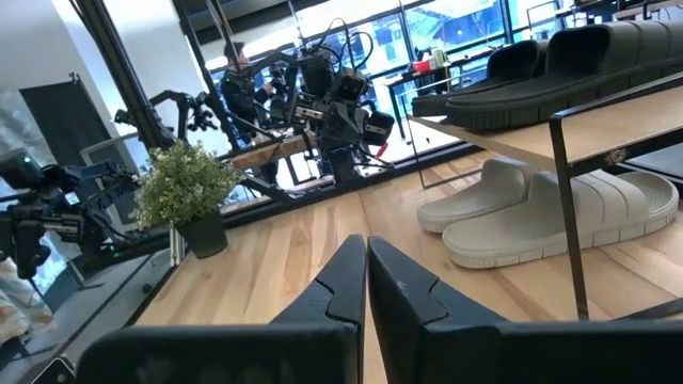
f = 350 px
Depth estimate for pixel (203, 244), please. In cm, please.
66.6 centimetres.

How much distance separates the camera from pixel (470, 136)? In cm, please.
35.5 centimetres.

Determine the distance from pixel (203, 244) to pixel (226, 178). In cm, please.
13.8 centimetres.

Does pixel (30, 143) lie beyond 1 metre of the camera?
Yes.

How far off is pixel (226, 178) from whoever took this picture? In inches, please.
25.5 inches.

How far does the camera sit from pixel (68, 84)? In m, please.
3.018 metres.

